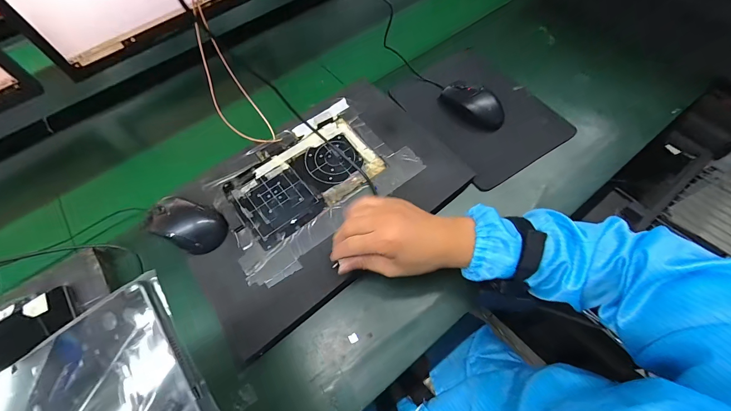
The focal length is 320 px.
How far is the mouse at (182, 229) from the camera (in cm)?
42.4
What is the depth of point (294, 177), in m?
0.467
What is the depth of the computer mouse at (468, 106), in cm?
53.7
